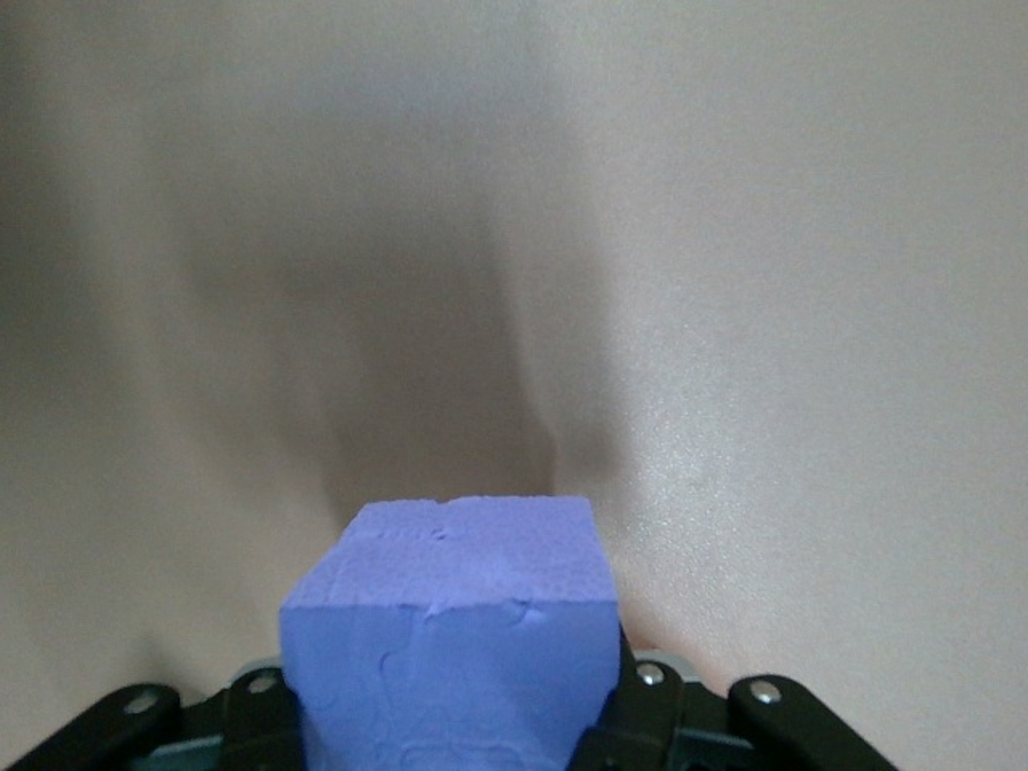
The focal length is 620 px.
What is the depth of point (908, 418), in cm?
19.0
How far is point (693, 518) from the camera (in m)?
0.196
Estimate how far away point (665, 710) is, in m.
0.102
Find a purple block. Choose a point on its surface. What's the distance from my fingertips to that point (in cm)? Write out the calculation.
Where the fingertips would meet: pixel (477, 614), depth ≈ 16.4 cm
Purple block: pixel (452, 633), depth ≈ 9.9 cm
Ahead = object depth - fingertip depth = 9.9 - 16.4 = -6.5 cm
Right of the fingertips ≈ 0.0 cm
Down from the fingertips ≈ -2.0 cm
Total distance = √(ahead² + right² + down²) = √((-6.5)² + 0.0² + (-2.0)²) = 6.8 cm
